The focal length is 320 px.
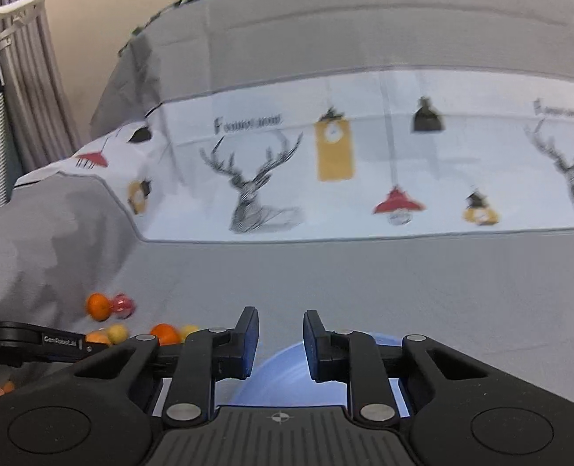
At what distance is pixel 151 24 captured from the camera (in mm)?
588

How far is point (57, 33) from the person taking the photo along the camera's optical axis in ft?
2.423

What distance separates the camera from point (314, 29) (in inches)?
20.60

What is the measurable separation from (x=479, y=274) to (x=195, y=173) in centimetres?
51.9

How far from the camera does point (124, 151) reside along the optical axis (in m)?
0.557

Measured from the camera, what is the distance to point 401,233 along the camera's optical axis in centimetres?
46.2

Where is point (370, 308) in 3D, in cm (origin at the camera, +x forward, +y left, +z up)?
(35.7, -9.4, -8.5)

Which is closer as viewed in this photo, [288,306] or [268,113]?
[288,306]

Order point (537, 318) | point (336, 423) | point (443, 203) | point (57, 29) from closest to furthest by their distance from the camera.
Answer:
1. point (336, 423)
2. point (537, 318)
3. point (443, 203)
4. point (57, 29)

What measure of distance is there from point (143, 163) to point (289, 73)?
31.5cm

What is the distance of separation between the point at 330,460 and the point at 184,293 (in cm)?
41.1

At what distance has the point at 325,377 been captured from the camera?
3.74 inches

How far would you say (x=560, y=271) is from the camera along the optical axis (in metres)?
0.328

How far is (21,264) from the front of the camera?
0.305 metres

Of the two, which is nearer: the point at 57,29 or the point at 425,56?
the point at 425,56

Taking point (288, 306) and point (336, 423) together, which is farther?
point (288, 306)

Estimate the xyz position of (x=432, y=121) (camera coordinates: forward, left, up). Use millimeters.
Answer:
(504, -249, 191)

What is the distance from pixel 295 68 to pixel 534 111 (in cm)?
45.9

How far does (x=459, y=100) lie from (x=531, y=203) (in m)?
0.218

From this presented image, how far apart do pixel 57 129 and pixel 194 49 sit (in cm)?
61.0

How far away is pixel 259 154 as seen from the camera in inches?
23.19

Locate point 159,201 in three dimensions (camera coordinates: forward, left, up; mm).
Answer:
(600, 243, 62)

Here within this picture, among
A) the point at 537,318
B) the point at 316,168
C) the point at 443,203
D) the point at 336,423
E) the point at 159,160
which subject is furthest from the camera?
the point at 159,160
